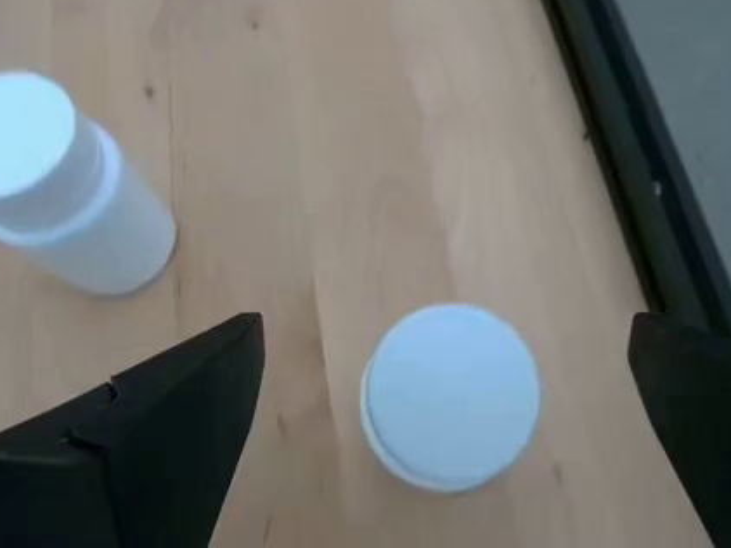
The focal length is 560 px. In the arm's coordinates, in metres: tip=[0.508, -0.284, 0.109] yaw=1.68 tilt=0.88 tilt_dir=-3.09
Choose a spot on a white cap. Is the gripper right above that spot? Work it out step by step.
White cap: at (451, 391)
Going straight down, the gripper lands at: (429, 368)
Gap right in the image ≈ 0.005 m
Gap up in the image ≈ -0.005 m
Image right, in the arm's axes = (cos(yaw), sin(yaw)) = (cos(1.68), sin(1.68)) = (-0.109, 0.994)
Image up, in the arm's axes = (-sin(yaw), cos(yaw)) = (-0.994, -0.109)
Move = gap right × image right + gap up × image up = 0.005 × (-0.109, 0.994) + (-0.005) × (-0.994, -0.109) = (0.004, 0.006) m
New position = tip + move = (0.508, -0.284) + (0.004, 0.006) = (0.512, -0.278) m
Length of the move = √(0.004² + 0.006²) = 0.007 m
Lined up (within 0.02 m)? 0.007 < 0.02, so yes
